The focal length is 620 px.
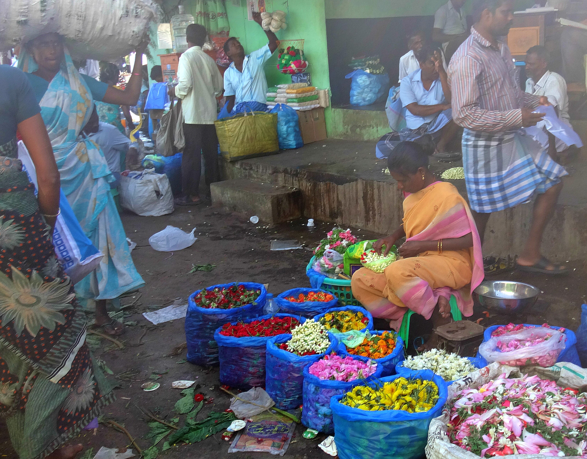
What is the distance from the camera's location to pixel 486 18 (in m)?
3.93

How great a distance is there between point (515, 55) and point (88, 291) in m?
5.47

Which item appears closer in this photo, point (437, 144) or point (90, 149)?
point (90, 149)

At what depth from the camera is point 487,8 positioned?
12.8 feet

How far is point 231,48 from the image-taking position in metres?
9.34

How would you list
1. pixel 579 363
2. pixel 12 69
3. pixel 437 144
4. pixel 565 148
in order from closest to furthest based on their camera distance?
pixel 12 69, pixel 579 363, pixel 565 148, pixel 437 144

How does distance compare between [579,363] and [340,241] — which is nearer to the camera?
[579,363]

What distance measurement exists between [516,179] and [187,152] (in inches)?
214

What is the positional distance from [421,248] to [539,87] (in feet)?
10.4

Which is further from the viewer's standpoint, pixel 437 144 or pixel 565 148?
pixel 437 144

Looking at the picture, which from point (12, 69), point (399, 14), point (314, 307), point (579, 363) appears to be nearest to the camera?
point (12, 69)

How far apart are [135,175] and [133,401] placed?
200 inches

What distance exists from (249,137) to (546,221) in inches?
193

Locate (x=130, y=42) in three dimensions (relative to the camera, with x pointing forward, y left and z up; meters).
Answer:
(3.97, 1.02, 1.17)

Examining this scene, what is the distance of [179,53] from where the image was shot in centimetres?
1229

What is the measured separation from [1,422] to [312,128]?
6377mm

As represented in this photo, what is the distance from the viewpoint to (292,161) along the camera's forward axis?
26.0 ft

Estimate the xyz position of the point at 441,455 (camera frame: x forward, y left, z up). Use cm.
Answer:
(232, -56, -86)

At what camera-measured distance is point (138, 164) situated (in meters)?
9.55

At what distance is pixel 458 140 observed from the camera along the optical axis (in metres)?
6.98

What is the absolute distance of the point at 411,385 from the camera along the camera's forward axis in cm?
277

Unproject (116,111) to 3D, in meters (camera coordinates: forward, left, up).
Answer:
(8.70, 2.42, 1.62)

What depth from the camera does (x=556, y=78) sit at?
5801 millimetres
